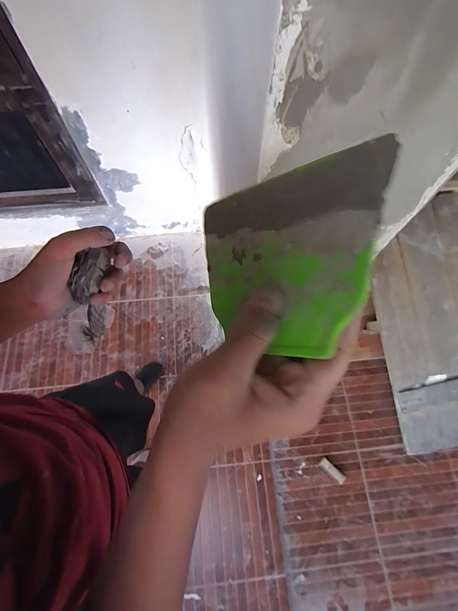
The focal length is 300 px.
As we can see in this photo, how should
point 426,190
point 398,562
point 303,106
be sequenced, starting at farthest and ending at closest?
point 398,562, point 426,190, point 303,106

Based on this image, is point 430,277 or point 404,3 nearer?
point 404,3

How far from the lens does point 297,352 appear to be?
0.529 feet

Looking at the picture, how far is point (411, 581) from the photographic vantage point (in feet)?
3.815

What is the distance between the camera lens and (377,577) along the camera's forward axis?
116.4 cm

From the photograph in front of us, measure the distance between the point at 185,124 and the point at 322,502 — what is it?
1.577 m

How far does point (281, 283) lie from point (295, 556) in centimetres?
147.7

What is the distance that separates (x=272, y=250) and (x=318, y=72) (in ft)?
0.297

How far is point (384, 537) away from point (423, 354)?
0.765 metres

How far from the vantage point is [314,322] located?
15.3 centimetres

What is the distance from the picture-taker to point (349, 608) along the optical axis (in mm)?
1139

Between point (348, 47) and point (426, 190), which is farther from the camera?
point (426, 190)

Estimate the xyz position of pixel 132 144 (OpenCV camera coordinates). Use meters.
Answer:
(-0.357, -0.595, 1.107)

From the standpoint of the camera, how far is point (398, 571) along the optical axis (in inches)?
46.10

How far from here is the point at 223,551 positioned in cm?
120.9

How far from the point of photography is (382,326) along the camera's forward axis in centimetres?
136.9

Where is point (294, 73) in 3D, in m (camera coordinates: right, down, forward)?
(0.033, -0.116, 0.150)

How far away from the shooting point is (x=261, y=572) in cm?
116.0

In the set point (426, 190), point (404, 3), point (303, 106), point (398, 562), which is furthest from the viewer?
point (398, 562)

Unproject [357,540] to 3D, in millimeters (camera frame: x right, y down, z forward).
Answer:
(519, 946, 1210)

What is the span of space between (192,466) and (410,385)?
1.422m

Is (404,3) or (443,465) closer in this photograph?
(404,3)

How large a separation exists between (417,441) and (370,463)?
23.2 cm
